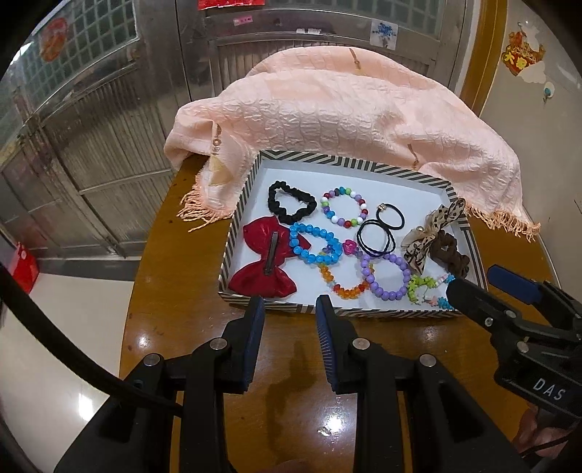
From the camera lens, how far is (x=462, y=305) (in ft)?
0.328

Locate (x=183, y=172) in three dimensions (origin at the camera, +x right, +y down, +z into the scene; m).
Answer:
(-0.199, -0.132, 0.361)

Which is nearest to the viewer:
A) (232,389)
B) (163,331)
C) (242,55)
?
(232,389)

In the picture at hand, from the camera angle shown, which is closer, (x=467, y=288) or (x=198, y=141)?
(x=467, y=288)

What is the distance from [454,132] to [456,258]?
22.8cm

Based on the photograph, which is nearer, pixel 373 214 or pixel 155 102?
pixel 373 214

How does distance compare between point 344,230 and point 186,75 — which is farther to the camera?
point 186,75

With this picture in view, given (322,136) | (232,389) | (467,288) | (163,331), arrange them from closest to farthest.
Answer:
1. (232,389)
2. (467,288)
3. (163,331)
4. (322,136)

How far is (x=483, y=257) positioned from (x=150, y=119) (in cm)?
91.1

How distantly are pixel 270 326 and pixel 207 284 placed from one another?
0.088m

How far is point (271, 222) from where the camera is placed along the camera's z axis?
27.1 cm

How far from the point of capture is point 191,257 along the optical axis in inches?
10.40

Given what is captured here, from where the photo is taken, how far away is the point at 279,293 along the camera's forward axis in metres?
0.225

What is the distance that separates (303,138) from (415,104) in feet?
0.860

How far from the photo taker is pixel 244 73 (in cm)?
46.0

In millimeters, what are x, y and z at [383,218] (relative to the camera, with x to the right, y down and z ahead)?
(131, -37, 298)

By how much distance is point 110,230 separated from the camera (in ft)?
3.143

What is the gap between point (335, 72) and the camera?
1.141 ft

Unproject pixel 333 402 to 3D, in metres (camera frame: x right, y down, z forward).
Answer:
(0.041, 0.156, 0.177)

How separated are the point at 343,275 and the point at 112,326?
1.349m

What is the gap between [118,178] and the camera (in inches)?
27.20

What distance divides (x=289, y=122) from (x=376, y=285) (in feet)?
0.816

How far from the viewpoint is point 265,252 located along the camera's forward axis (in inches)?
9.95
